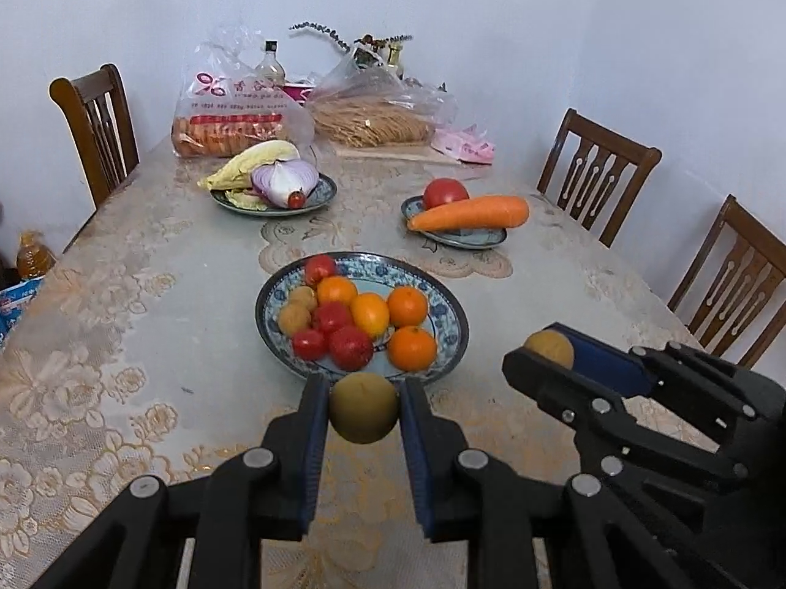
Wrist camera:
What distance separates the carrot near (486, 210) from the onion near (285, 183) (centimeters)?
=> about 25 cm
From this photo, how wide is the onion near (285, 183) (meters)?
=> about 0.08 m
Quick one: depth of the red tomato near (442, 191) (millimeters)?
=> about 474 mm
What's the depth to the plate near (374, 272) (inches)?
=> about 15 in
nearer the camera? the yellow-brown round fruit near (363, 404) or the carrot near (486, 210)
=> the yellow-brown round fruit
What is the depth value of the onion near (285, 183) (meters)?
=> about 0.44 m
